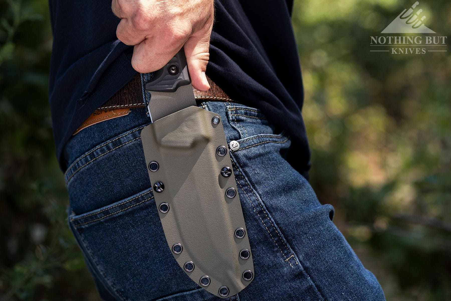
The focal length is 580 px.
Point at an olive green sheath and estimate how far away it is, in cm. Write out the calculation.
Location: (199, 199)
Opposite edges: (173, 113), (227, 295)
Apparent size = sqrt((227 - 173)^2 + (295 - 113)^2) = 190 px
True size: about 18.0 cm
Depth = focal length * true size / apparent size = 580 * 18.0 / 190 = 54.9 cm
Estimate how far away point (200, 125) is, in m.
0.544
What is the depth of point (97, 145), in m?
0.557
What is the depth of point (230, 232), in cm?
54.0
